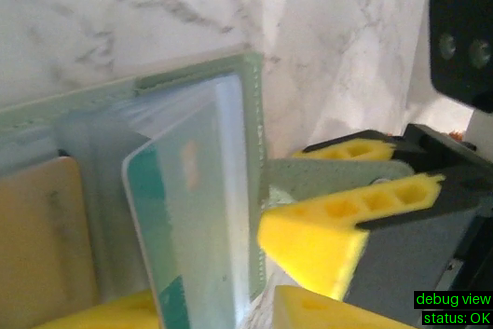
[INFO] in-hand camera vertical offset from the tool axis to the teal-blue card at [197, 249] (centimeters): 1 up
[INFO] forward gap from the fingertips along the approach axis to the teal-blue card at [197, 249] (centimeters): 1
